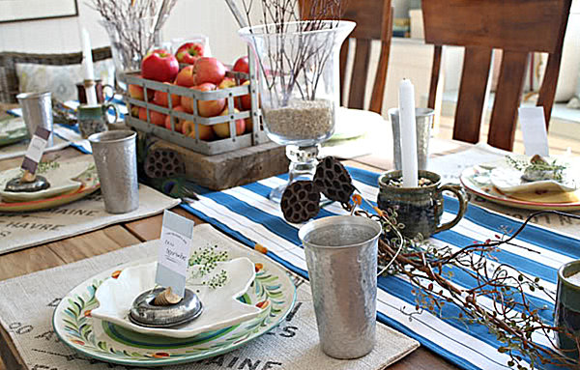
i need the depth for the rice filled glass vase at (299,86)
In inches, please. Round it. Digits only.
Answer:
61
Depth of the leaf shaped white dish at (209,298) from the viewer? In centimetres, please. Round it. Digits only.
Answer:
123
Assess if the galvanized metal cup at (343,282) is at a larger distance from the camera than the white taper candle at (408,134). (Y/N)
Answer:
N
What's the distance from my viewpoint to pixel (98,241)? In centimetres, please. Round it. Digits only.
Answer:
149
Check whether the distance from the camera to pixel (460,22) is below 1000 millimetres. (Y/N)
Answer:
N
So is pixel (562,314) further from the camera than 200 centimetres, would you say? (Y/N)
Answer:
N
